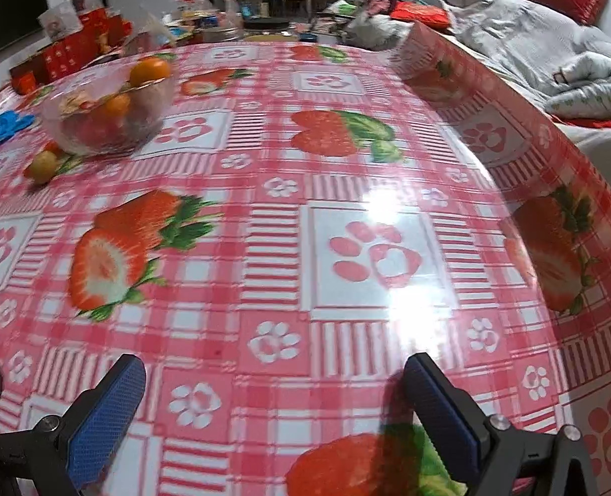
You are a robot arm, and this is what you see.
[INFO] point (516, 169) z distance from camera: 19.1 centimetres.
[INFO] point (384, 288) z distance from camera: 13.7 centimetres.
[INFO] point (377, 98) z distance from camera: 28.1 centimetres.
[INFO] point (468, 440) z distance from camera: 6.0 centimetres.
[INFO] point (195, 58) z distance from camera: 36.6 centimetres.
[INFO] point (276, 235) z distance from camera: 15.3 centimetres.
